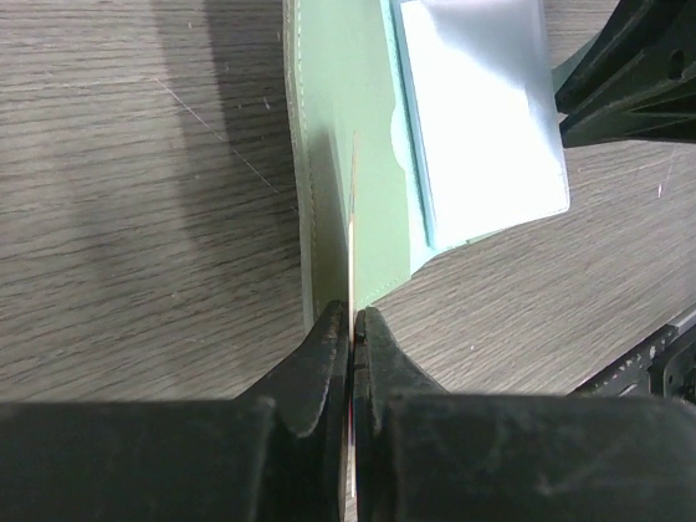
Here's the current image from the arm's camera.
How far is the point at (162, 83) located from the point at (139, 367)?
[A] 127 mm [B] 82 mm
[B] 82 mm
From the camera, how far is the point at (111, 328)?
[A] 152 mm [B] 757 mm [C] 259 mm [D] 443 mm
[A] 152 mm
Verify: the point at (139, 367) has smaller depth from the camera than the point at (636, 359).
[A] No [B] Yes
[B] Yes
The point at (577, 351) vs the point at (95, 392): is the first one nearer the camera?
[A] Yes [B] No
[B] No
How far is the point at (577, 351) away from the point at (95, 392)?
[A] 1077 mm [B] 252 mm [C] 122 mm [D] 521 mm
[B] 252 mm
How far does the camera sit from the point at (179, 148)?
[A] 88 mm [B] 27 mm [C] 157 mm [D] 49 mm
[C] 157 mm
